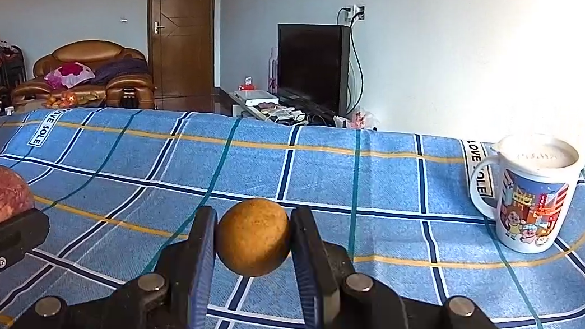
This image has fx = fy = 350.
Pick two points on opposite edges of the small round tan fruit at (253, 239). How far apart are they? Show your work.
Physical size ≈ 2.6 cm
Endpoints: (253, 198), (253, 277)
Size in pixels = 277 − 198 = 79 px
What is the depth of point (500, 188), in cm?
26.6
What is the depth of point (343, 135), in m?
0.41
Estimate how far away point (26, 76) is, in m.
3.66
